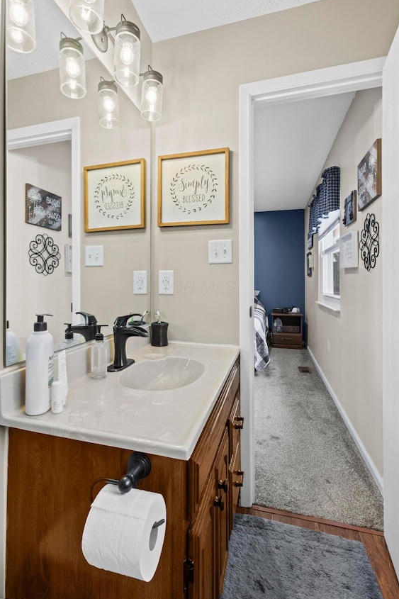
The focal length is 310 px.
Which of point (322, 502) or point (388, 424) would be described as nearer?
point (388, 424)

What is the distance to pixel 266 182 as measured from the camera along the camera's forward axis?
4464 mm

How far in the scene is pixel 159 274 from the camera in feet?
5.58

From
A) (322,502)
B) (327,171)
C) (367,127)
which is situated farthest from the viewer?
(327,171)

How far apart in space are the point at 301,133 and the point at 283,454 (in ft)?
9.52

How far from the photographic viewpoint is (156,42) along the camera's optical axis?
5.44 ft

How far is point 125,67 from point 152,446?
1.45 m

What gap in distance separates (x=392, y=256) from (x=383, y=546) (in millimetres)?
1287

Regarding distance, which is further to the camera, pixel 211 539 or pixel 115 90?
pixel 115 90

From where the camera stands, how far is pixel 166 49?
1.65m

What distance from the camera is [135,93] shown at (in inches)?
60.0

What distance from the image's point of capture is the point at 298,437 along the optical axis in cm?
238

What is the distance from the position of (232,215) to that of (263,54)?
820 mm

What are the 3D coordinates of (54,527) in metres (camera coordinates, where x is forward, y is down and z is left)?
(0.77, 0.56, 0.36)

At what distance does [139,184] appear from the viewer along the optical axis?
62.7 inches

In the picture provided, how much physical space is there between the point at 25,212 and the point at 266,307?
5597mm

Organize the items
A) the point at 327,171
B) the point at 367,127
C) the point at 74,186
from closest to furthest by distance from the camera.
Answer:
the point at 74,186 < the point at 367,127 < the point at 327,171

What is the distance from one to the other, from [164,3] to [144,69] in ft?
0.95

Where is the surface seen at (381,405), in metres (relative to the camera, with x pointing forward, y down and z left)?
(1.83, 0.60, -1.05)

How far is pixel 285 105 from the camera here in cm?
253

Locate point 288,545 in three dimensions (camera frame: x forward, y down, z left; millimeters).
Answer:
(1431, 1090, -392)

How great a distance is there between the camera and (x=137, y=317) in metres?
1.61

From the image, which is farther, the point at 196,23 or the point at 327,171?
the point at 327,171
